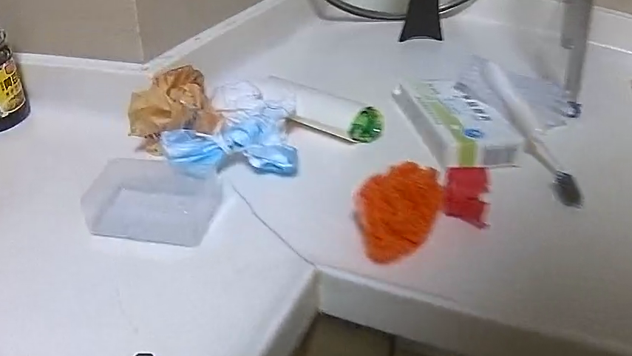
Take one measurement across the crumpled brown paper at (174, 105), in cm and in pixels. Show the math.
Actual size ≈ 6.6 cm
Opposite edges: (128, 120), (208, 95)
Size in pixels = sqrt((208 - 128)^2 + (120 - 95)^2) = 84 px
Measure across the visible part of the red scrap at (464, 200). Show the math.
Actual size ≈ 3.7 cm
Opposite edges: (463, 222), (468, 168)
Size in pixels = sqrt((468 - 463)^2 + (222 - 168)^2) = 54 px
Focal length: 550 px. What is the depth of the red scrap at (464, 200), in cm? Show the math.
Depth = focal length * actual size / size in pixels = 550 * 3.7 / 54 = 37.7 cm
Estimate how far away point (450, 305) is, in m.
0.31
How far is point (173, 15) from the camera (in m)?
0.48
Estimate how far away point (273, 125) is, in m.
0.42
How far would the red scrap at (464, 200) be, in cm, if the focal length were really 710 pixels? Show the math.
Depth = focal length * actual size / size in pixels = 710 * 3.7 / 54 = 48.6 cm
